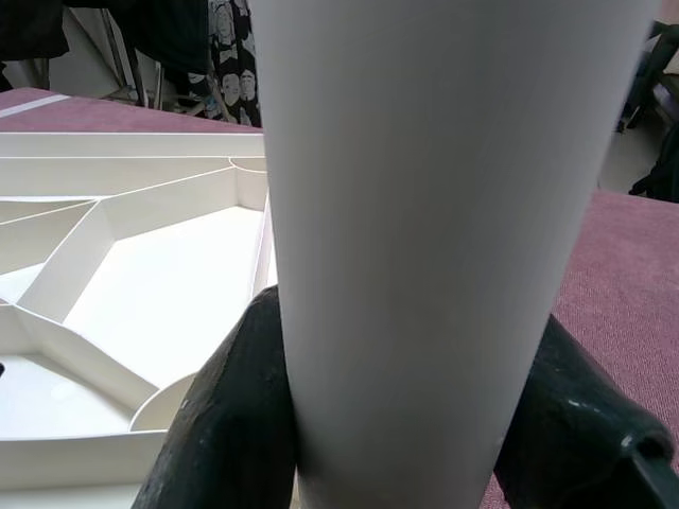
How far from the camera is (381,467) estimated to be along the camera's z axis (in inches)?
2.39

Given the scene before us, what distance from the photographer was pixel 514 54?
0.141ft

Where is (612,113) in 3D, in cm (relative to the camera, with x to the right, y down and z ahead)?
(3.2, -1.6, 5.0)

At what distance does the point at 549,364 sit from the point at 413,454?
0.076 feet

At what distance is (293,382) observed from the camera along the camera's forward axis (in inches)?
2.44

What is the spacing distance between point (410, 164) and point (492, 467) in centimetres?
5.1

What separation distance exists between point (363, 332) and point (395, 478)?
0.03 metres

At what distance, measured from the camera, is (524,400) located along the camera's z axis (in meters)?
0.06

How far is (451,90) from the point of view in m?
0.04

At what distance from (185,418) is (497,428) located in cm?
4.4

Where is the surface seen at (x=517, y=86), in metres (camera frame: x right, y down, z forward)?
(0.019, -0.017, 0.045)

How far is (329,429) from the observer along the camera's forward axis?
0.06 m

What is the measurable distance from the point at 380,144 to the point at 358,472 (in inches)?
1.84

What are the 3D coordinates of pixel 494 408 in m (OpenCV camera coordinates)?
(0.021, 0.022, 0.058)

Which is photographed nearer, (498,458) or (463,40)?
(463,40)

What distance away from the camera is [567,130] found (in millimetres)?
48

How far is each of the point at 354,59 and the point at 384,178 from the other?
13 millimetres

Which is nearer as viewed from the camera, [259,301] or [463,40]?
[463,40]

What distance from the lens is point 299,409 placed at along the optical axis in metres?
0.06

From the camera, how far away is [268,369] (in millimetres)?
62
